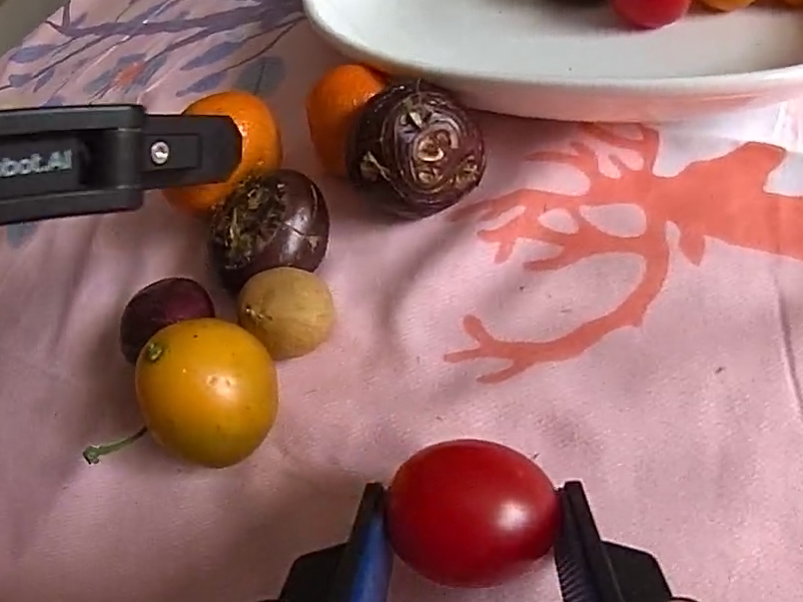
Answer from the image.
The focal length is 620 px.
Query: How wide do my fingers need to spread to hold the red cherry tomato?
Result: For the red cherry tomato, the width is 0.032 metres.
